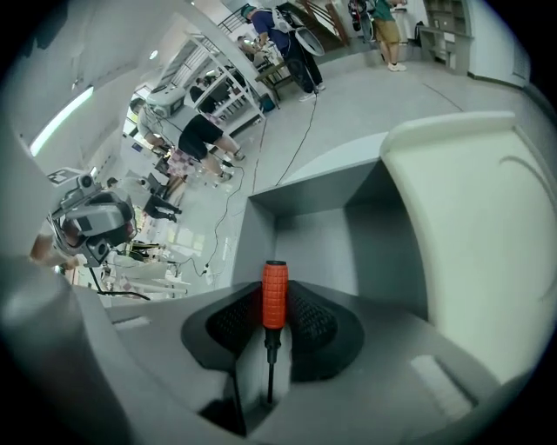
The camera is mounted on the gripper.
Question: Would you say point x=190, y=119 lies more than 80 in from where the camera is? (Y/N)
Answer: N

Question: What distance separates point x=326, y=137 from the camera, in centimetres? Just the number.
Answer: 107.6

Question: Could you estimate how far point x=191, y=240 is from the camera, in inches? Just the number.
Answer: 68.0

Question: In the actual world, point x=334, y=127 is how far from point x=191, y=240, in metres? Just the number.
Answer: 2.294

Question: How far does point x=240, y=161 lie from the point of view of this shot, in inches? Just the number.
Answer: 69.5

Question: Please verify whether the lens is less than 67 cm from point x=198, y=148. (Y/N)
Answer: N

